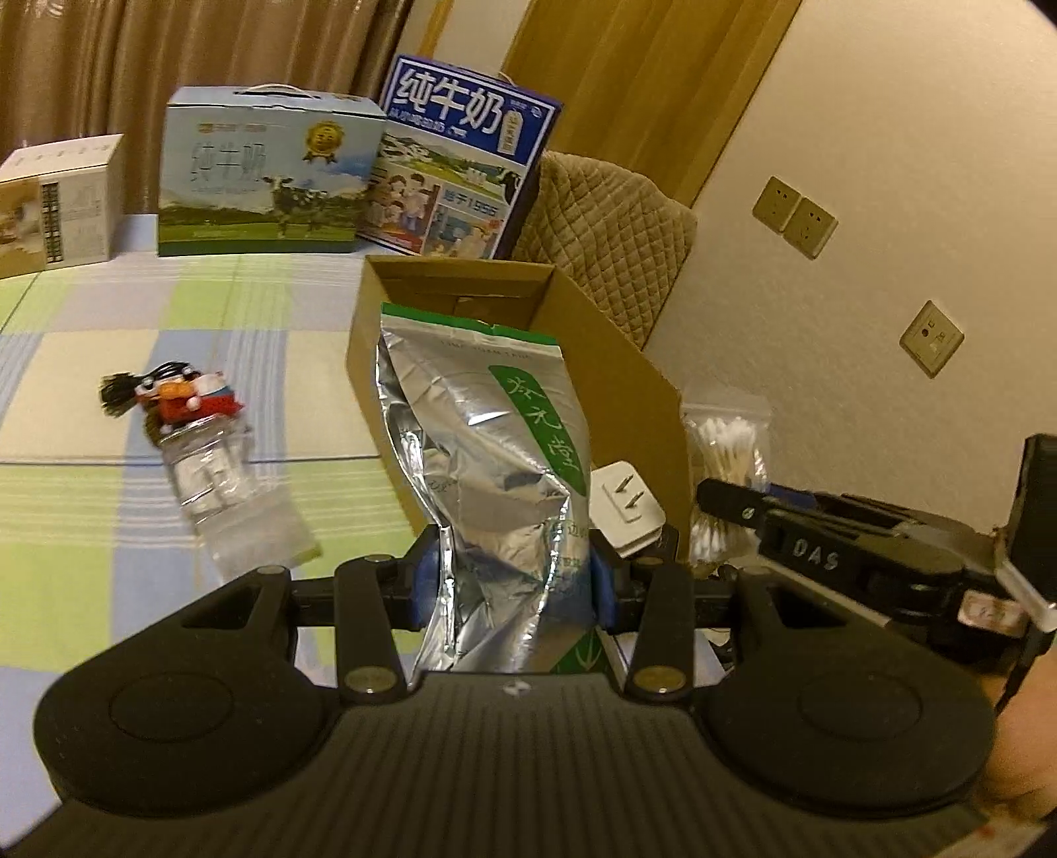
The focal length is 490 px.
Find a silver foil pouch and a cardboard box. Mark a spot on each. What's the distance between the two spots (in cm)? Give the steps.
Silver foil pouch: pixel (486, 424), depth ~ 14.4 cm
Cardboard box: pixel (265, 168), depth ~ 46.9 cm
Offset in the image plane ~ 41.1 cm
Depth offset = 46.9 - 14.4 = 32.5 cm
Straight-line distance = sqrt(offset in the image plane**2 + depth offset**2) = sqrt(41.1**2 + 32.5**2) = 52.4 cm
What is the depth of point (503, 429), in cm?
14.4
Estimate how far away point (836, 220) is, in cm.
65.4
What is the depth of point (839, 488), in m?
0.691
